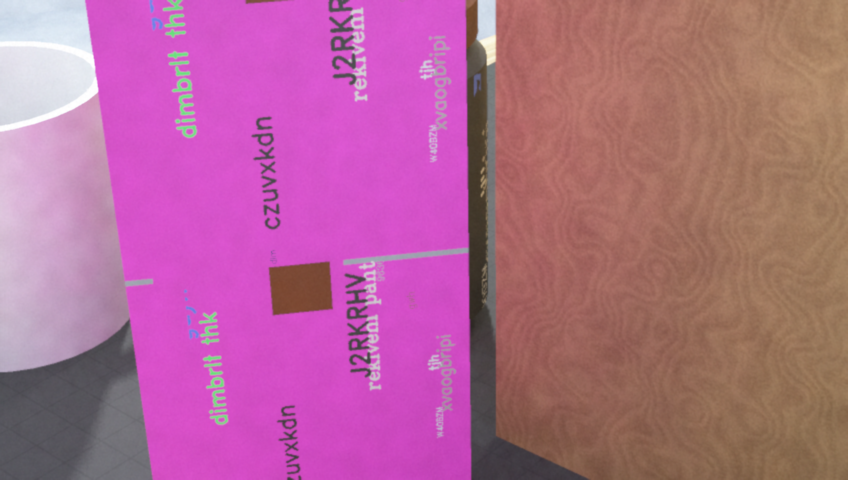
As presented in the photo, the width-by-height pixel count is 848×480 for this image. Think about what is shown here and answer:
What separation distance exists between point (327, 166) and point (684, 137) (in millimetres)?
86

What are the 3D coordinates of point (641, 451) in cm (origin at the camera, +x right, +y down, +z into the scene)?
(5.3, 5.2, 35.6)

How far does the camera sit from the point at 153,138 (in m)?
0.26

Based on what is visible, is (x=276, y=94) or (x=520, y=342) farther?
(x=520, y=342)

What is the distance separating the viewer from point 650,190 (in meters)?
0.32

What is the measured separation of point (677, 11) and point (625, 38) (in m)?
0.01

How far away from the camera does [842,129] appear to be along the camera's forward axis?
28.6cm

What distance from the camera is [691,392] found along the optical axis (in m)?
0.34

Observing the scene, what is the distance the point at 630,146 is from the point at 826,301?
54 mm

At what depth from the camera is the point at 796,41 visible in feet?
0.94

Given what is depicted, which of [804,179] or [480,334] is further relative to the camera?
[480,334]

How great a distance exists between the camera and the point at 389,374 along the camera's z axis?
11.45 inches

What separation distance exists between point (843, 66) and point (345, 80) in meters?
0.10

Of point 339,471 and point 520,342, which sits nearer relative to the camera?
point 339,471

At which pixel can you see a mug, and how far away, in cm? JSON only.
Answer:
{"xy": [54, 210], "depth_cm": 40.7}

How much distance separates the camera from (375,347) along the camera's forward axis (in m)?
0.29

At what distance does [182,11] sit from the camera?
249 millimetres

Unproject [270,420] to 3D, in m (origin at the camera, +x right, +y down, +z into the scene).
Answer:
(-0.031, 0.036, 0.291)
